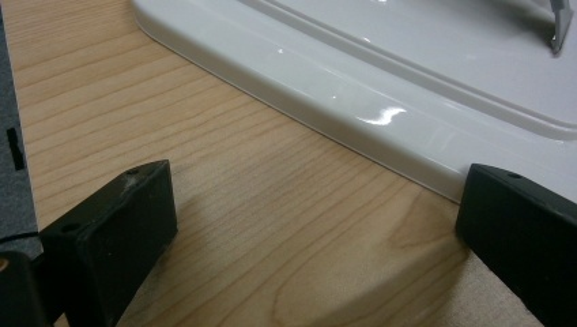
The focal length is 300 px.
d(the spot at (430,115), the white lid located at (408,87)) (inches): 0.6
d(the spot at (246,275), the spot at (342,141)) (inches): 2.3
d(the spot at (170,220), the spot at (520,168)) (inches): 4.2
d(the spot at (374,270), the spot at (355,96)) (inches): 2.3
